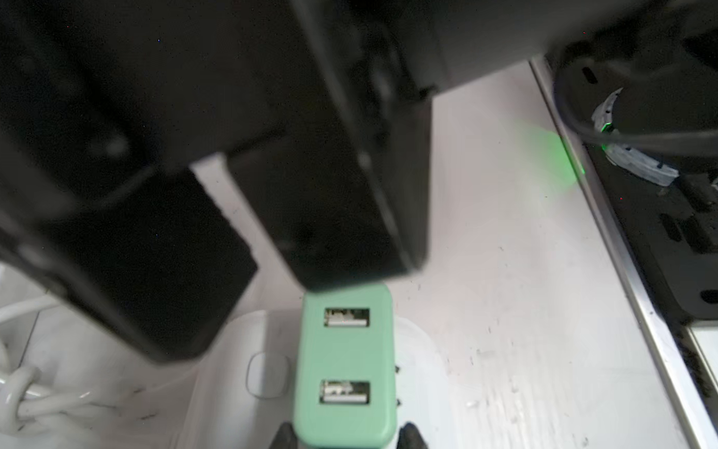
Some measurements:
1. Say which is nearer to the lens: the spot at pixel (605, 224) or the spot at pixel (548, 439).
The spot at pixel (548, 439)
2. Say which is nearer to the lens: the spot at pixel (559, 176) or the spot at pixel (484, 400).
The spot at pixel (484, 400)
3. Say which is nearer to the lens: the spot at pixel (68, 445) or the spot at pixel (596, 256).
The spot at pixel (68, 445)
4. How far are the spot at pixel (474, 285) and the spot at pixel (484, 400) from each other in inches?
2.0 inches
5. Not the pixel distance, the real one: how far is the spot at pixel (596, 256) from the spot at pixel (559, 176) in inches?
2.0 inches
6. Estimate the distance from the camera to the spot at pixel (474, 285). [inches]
7.1 inches
